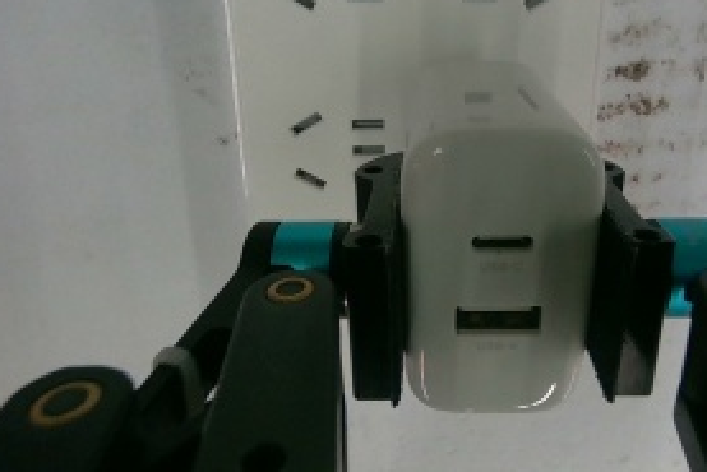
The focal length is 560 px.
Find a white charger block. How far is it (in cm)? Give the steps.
Location: (504, 184)
Edge pixels: (407, 236), (595, 236)
Size in the image = 595 - 407 = 188 px
True size: about 2.9 cm
Distance = focal length * true size / size in the image = 560 * 2.9 / 188 = 8.6 cm
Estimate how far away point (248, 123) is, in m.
0.13
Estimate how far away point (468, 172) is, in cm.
8.0
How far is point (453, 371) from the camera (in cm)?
9.0
